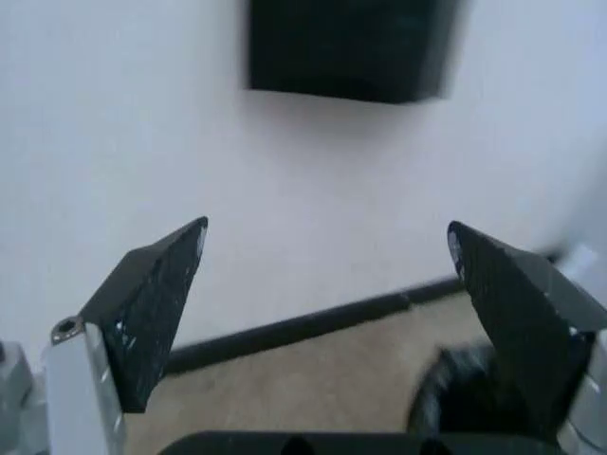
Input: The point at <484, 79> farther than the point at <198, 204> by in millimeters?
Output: Approx. 95 mm.
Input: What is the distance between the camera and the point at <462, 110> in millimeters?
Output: Approx. 538 mm.
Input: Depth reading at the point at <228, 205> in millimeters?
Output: Approx. 446 mm.
